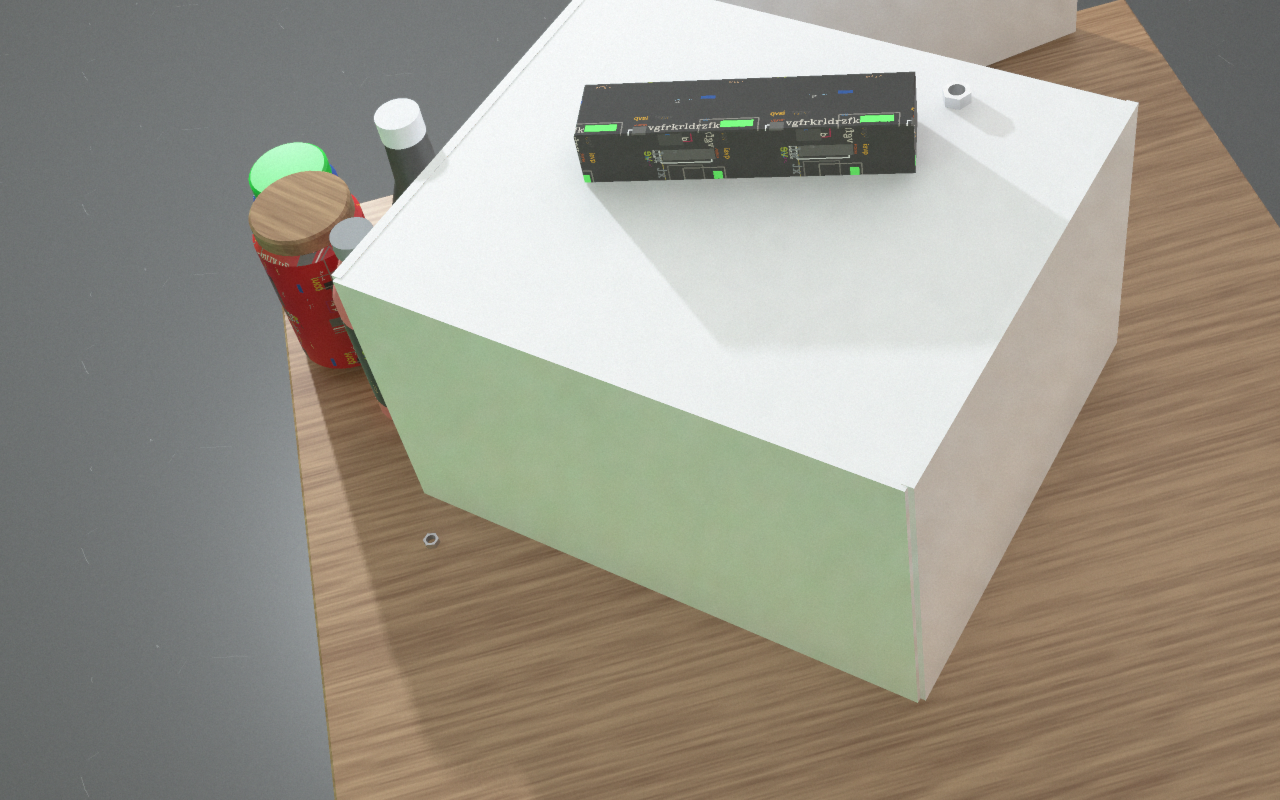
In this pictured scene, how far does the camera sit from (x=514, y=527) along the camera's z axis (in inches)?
45.31

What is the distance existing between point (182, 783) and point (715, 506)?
3.574 ft

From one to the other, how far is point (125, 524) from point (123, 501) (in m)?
0.038

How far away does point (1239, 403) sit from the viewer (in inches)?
44.43

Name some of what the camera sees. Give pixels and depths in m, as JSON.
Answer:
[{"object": "jar", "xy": [306, 258], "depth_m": 1.182}]

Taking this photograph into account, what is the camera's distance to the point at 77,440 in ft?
7.213

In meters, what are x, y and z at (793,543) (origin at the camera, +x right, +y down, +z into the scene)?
(0.087, 0.081, 0.961)

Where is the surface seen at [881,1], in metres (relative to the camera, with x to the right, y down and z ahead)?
(0.183, -0.302, 1.284)

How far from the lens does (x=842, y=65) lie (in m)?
1.073

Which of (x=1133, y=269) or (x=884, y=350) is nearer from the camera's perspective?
(x=884, y=350)

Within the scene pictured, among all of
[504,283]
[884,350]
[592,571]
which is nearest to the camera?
[884,350]

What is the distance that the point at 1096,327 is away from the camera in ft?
3.627

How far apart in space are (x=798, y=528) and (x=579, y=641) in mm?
212

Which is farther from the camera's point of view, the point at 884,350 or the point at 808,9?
the point at 808,9

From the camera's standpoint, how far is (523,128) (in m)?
1.083

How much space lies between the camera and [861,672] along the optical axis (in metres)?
1.037

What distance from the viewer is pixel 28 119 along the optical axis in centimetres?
264.7

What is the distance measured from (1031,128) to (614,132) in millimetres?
249
